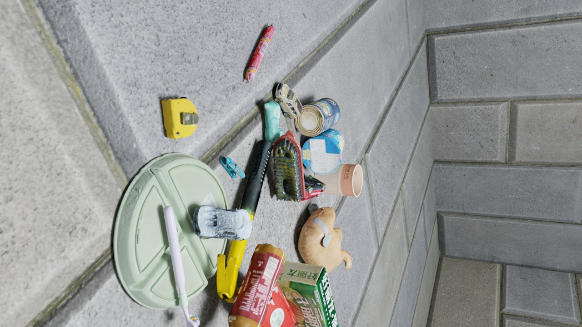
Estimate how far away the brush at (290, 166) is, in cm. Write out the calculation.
Opposite edges: (289, 130), (297, 202)
True size across the line of sight: about 14.7 cm
Apparent size = sqrt((297 - 289)^2 + (202 - 130)^2) = 72 px
Focal length: about 420 px
Depth = focal length * true size / apparent size = 420 * 14.7 / 72 = 85.8 cm
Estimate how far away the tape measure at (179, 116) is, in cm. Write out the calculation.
Opposite edges: (180, 97), (180, 138)
True size across the line of sight: about 5.9 cm
Apparent size = 138 - 97 = 41 px
Depth = focal length * true size / apparent size = 420 * 5.9 / 41 = 60.4 cm
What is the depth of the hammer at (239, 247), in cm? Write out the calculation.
Opposite edges: (260, 140), (221, 298)
True size across the line of sight: about 29.1 cm
Apparent size = sqrt((260 - 221)^2 + (298 - 140)^2) = 163 px
Depth = focal length * true size / apparent size = 420 * 29.1 / 163 = 75.0 cm
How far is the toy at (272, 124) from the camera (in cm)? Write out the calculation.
Opposite edges: (270, 101), (273, 142)
True size across the line of sight: about 8.4 cm
Apparent size = sqrt((273 - 270)^2 + (142 - 101)^2) = 41 px
Depth = focal length * true size / apparent size = 420 * 8.4 / 41 = 86.0 cm
